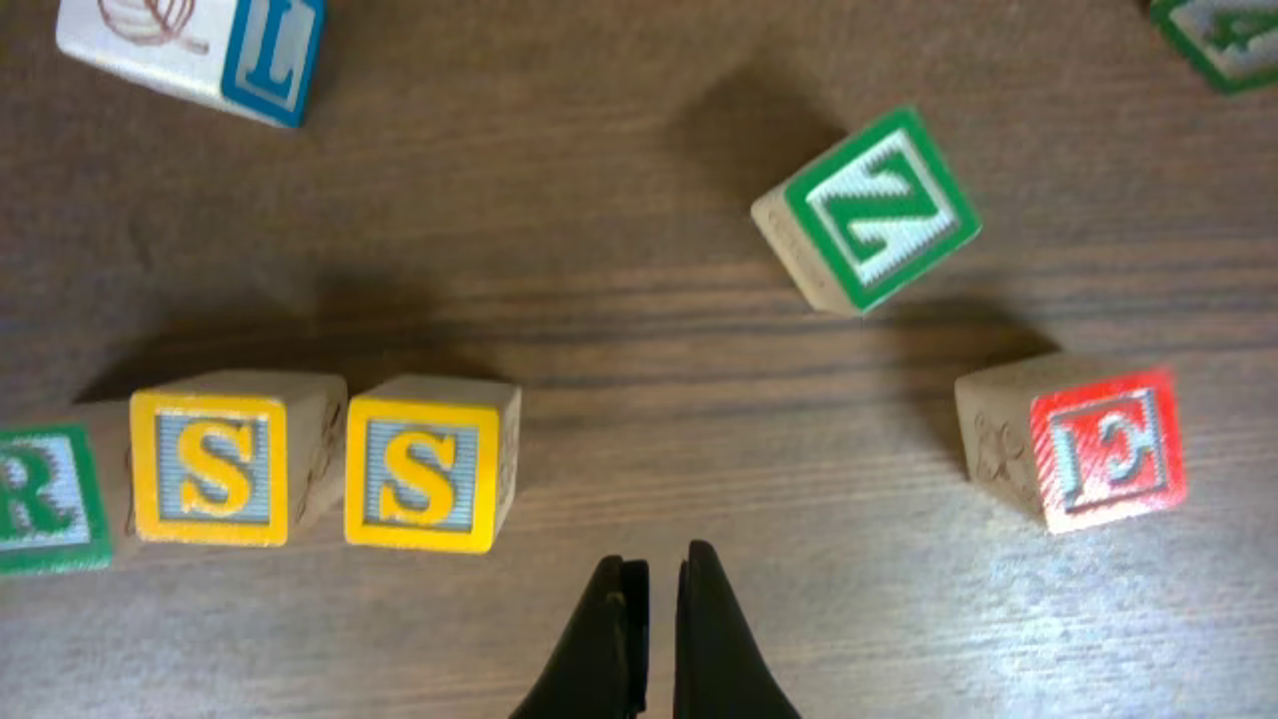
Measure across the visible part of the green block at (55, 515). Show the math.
Physical span: about 2.9 cm
Endpoints: (55, 428), (55, 570)
Span in pixels = 570 - 428 = 142 px
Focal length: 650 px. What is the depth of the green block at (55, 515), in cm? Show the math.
Distance = focal length * physical span / span in pixels = 650 * 2.9 / 142 = 13.3 cm
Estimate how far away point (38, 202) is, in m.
0.15
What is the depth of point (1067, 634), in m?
0.17
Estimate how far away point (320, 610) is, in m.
0.17
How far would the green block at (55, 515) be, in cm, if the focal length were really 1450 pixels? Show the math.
Distance = focal length * physical span / span in pixels = 1450 * 2.9 / 142 = 29.6 cm
